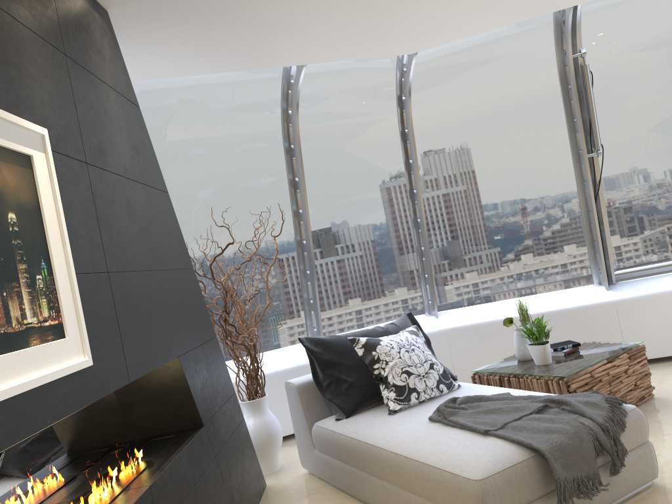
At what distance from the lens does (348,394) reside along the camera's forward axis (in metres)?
3.88

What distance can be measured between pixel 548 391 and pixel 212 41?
314 cm

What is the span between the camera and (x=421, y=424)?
3.32 m

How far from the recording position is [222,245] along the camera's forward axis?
533 cm

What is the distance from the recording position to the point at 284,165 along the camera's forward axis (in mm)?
5361

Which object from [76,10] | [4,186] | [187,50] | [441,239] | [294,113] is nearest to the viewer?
[4,186]

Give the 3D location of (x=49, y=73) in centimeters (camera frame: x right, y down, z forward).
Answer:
(-104, -65, 211)

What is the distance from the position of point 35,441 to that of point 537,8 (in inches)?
155

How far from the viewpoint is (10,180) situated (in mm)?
1704

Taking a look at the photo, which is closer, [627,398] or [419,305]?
[627,398]

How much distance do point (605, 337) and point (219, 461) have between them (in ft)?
12.4

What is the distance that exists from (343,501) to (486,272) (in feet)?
10.2

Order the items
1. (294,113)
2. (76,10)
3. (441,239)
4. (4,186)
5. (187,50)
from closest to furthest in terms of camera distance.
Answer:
(4,186)
(76,10)
(187,50)
(294,113)
(441,239)

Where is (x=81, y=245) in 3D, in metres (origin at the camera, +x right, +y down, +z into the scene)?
(-0.91, -0.02, 2.08)

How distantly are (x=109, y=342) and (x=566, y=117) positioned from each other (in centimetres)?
464

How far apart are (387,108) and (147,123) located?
220 centimetres

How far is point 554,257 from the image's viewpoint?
5.80 meters

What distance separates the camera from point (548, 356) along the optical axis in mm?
4263

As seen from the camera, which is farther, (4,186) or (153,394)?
(153,394)

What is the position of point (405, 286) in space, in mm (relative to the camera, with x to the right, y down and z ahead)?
(721, 359, 6060)

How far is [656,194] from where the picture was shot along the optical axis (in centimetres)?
544

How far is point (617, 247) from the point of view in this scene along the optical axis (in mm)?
5655

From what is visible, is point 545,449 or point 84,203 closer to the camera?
point 84,203
